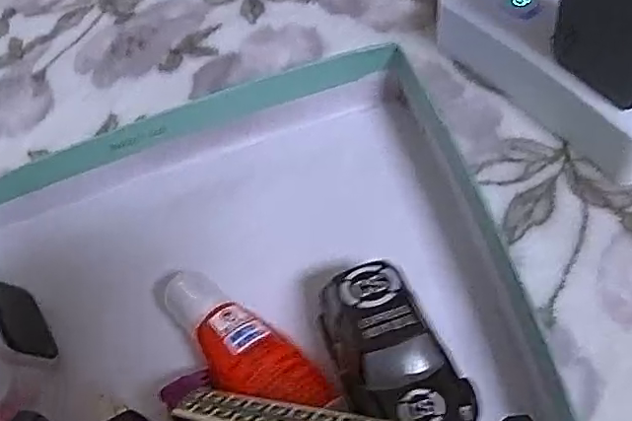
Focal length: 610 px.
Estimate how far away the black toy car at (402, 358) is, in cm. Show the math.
True span ≈ 3.1 cm
Endpoints: (344, 395), (437, 337)
Span in pixels = √((437 − 344)² + (395 − 337)²) = 110 px
Distance = focal length × true span / span in pixels = 610 × 3.1 / 110 = 17.2 cm
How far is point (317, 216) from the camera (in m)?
0.232
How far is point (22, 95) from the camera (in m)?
0.316
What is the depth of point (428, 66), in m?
0.260
